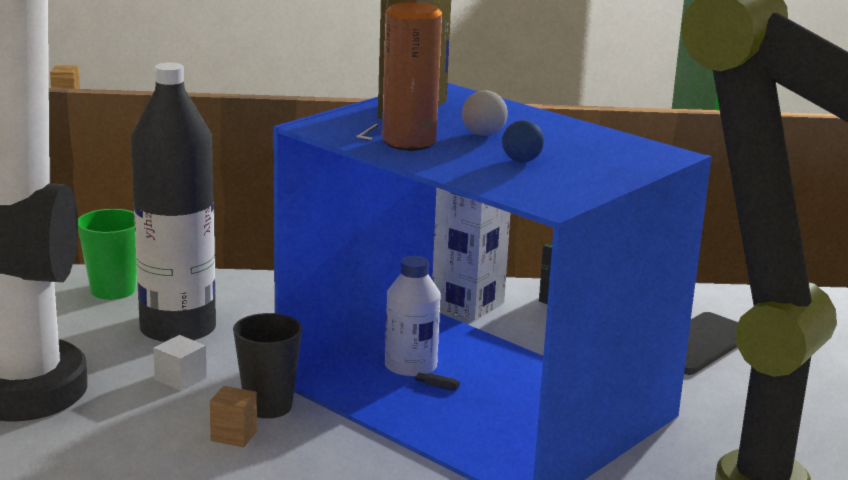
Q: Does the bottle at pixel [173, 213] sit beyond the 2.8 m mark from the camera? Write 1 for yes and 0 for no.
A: 0
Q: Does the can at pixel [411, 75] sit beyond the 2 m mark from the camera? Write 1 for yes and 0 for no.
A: 0
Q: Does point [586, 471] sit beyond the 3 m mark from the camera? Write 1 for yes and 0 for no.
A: 0
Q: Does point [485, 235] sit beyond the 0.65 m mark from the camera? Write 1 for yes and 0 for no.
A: 1
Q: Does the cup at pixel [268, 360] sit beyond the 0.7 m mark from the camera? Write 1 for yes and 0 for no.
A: 1
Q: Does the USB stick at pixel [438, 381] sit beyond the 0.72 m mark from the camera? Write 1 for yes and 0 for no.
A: 1
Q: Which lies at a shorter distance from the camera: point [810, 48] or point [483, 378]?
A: point [810, 48]
